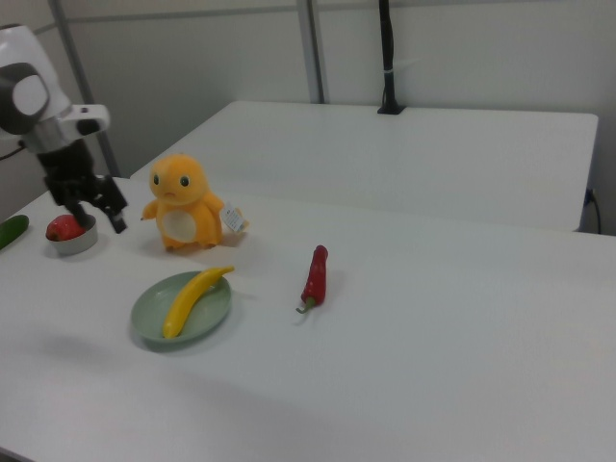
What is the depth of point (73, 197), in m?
0.972
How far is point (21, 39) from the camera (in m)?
0.803
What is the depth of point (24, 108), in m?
0.770
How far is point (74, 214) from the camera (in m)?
1.004
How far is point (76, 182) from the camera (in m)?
0.938
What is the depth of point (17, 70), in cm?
77.4
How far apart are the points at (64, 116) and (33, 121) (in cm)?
8.1
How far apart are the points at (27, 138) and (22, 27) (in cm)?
15.6
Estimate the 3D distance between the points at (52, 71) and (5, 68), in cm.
9.3
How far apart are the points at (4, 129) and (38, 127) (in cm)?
9.5
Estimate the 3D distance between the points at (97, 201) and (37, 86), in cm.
21.2
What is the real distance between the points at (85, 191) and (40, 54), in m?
0.217
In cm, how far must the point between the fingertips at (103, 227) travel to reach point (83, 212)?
5.0
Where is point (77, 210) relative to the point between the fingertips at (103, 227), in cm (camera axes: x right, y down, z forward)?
-4.6, -3.0, 0.3
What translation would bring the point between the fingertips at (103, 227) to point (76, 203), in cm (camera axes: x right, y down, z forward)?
-4.7, -4.1, 0.1
